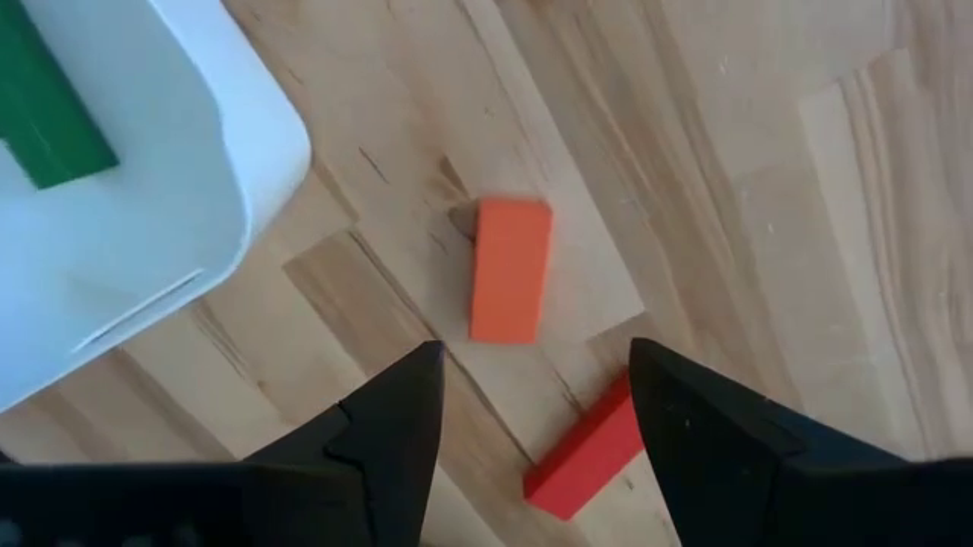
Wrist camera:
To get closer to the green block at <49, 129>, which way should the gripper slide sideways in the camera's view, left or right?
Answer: left
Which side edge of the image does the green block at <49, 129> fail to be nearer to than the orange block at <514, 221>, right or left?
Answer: right
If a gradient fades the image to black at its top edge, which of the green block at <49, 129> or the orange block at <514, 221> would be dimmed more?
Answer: the green block
